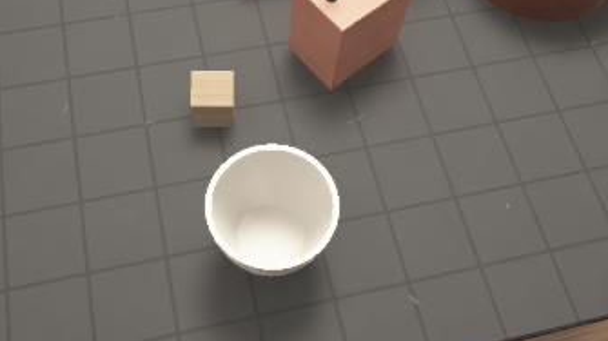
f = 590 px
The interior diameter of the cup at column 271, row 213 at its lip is 2.8 inches.
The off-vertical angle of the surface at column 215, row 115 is 1 degree.
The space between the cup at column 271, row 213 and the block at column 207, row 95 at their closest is 2.1 inches.
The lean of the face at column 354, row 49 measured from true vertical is 0 degrees.
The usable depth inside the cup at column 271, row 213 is 2.3 inches.
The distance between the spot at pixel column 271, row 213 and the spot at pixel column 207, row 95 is 3.7 inches.
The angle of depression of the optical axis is 65 degrees.
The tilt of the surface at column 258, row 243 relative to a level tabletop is 0 degrees.
